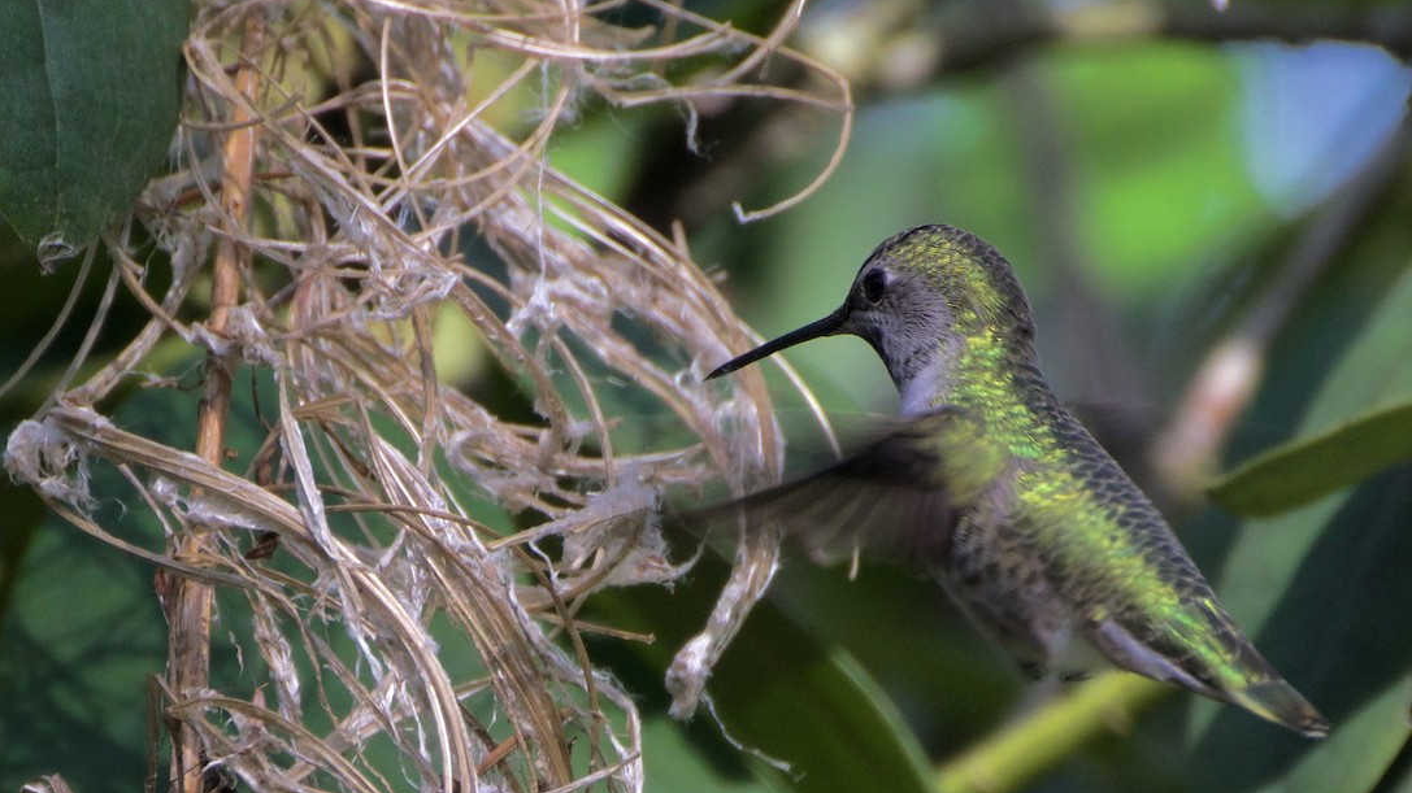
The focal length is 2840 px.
Q: Width of the hummingbird please. Give it in millimeters.
A: 27
